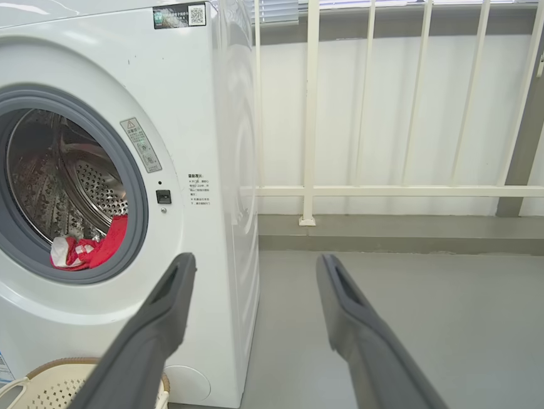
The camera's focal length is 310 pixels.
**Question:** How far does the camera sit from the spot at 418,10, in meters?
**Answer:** Approx. 1.26 m

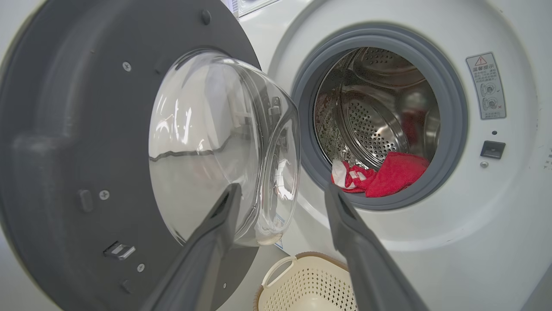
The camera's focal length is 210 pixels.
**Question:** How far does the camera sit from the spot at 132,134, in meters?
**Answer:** Approx. 0.18 m

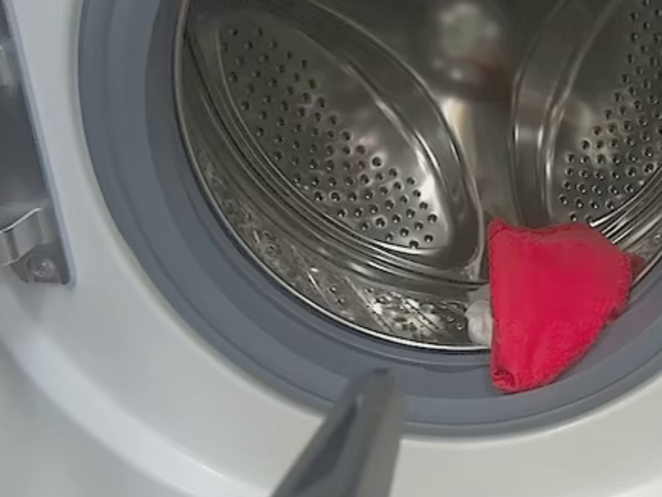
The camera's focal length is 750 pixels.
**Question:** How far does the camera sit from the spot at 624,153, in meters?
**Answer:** Approx. 0.70 m

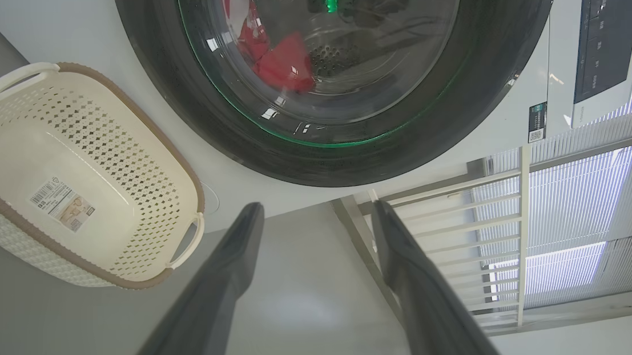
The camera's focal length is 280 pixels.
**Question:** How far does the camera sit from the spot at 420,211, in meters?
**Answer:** Approx. 1.92 m

